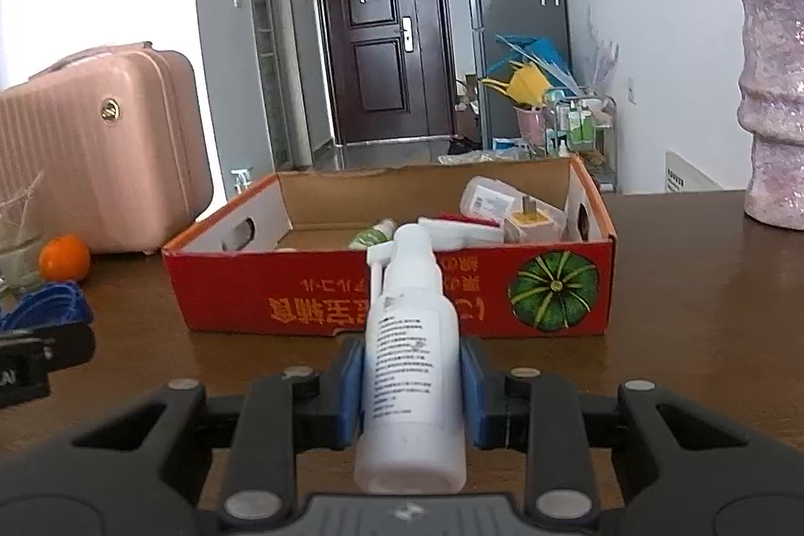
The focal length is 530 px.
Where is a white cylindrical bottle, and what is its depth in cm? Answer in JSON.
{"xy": [411, 447], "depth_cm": 10.2}
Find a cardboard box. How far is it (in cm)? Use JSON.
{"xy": [269, 264], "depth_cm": 35.0}
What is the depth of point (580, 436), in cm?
7.2
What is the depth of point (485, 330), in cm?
34.2
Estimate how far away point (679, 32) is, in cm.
118.8
